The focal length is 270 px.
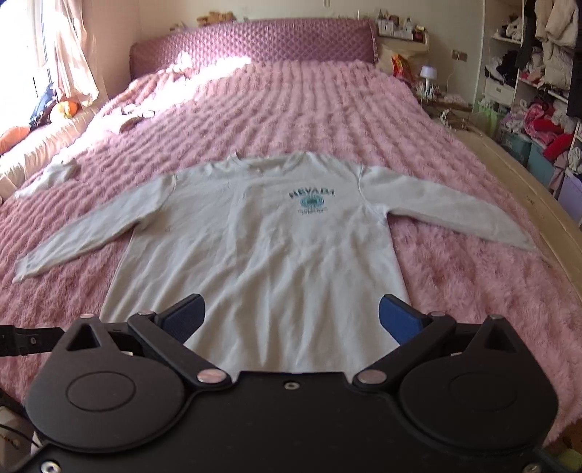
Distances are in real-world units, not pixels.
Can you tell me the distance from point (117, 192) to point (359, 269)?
0.630m

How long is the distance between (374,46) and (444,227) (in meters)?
1.859

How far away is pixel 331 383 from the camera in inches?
2.17

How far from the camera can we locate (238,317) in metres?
0.345

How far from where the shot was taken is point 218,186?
60.0cm

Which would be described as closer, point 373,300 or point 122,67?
point 373,300

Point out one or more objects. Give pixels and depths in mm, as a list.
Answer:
- white long-sleeved sweatshirt (262, 254): 433 mm
- fluffy pink bedspread (291, 108): 1110 mm

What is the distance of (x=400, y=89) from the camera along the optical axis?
126.2 cm

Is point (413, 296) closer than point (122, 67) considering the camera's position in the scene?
Yes

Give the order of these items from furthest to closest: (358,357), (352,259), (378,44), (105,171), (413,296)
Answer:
1. (378,44)
2. (105,171)
3. (352,259)
4. (413,296)
5. (358,357)

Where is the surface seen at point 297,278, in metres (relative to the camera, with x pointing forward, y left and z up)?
(0.392, -0.008, -0.066)

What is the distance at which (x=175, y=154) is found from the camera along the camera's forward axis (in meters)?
0.777

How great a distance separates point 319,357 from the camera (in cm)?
30.2

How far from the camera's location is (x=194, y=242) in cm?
46.1

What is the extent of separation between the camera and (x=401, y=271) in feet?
1.279

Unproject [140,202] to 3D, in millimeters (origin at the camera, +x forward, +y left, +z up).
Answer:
(561, 356, 73)

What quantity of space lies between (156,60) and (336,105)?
164.5 centimetres

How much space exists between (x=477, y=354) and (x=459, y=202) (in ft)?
1.796
